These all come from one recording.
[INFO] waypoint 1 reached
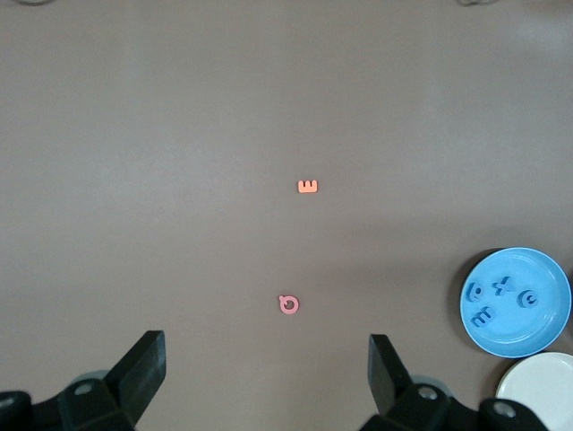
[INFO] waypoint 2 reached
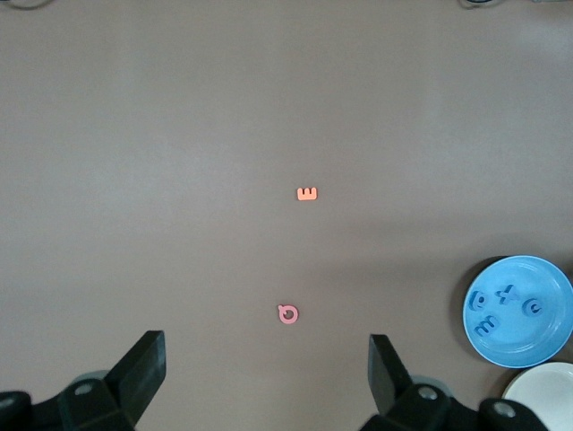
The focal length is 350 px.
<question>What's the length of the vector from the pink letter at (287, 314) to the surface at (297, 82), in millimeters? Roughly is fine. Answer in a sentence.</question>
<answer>The distance of the pink letter at (287, 314) from the surface at (297, 82) is about 401 millimeters.</answer>
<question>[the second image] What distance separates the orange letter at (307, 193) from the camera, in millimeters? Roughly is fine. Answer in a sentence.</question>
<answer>Measured from the camera, the orange letter at (307, 193) is 596 millimeters away.</answer>
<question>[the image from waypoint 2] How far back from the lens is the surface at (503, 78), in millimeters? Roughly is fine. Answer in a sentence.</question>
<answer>In camera coordinates, the surface at (503, 78) has a depth of 595 millimeters.</answer>
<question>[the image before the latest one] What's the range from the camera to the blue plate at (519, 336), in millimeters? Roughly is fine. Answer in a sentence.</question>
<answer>The blue plate at (519, 336) appears at a camera distance of 634 millimeters.</answer>
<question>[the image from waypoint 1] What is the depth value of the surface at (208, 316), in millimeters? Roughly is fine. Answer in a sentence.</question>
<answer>The picture puts the surface at (208, 316) at a depth of 627 millimeters.</answer>
